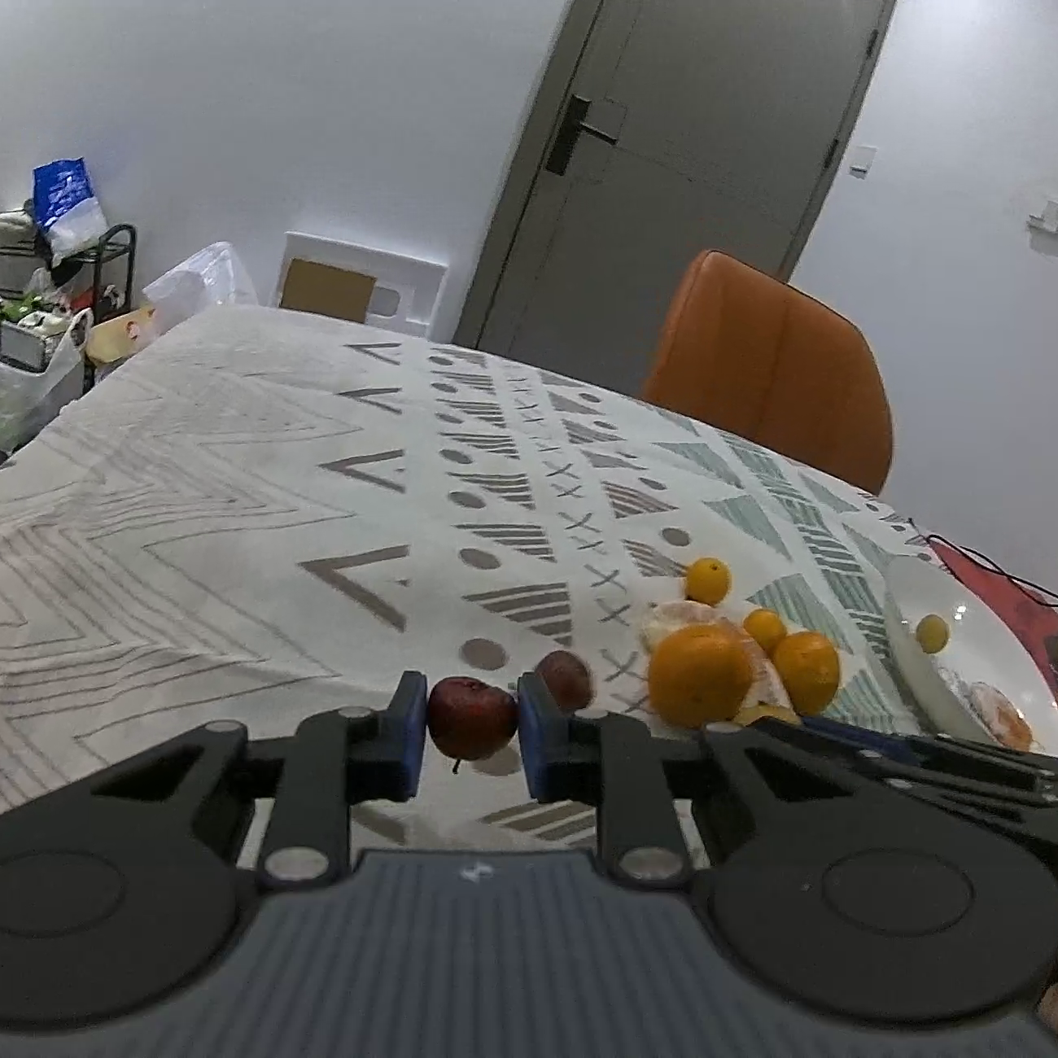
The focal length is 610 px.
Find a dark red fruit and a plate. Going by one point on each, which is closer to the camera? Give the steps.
Dark red fruit: at (470, 714), depth ≈ 13.0 cm
Plate: at (981, 652), depth ≈ 34.6 cm
Comparison: 13.0 < 34.6
Answer: dark red fruit
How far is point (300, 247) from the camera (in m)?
1.449
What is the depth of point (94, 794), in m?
0.066
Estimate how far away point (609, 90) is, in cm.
123.6
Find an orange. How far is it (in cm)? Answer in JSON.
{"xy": [701, 670], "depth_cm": 21.5}
